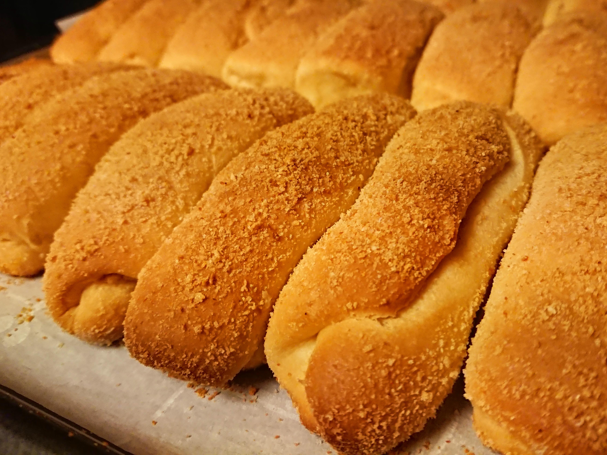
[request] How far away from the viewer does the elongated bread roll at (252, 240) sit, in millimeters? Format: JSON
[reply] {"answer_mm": 189}
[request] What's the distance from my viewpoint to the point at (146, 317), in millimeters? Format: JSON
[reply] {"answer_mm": 189}
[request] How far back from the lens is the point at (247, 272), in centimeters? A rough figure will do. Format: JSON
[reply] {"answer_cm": 19}
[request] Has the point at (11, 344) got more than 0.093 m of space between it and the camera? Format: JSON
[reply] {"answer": true}
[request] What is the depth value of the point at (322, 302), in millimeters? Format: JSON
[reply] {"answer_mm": 178}
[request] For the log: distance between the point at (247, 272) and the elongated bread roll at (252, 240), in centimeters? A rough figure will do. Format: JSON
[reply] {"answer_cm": 1}
